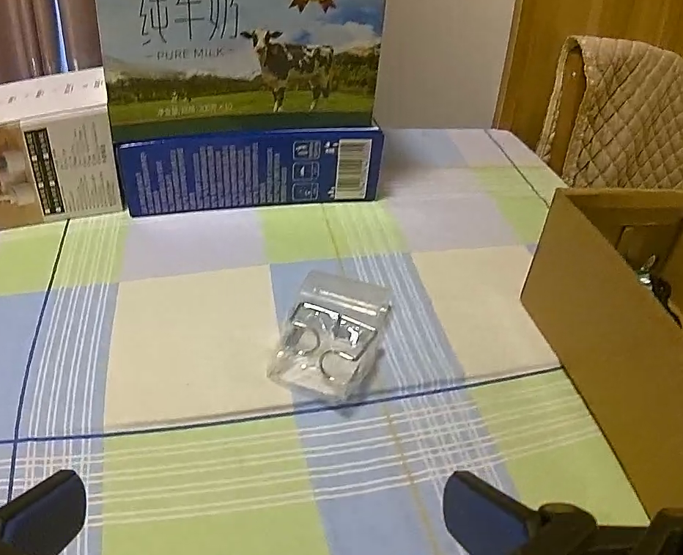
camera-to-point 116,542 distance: 29.9 cm
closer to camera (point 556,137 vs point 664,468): Point 664,468
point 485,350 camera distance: 46.8 cm
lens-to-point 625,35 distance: 75.6 cm
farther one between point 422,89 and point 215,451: Point 422,89
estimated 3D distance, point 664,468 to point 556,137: 61.3 cm
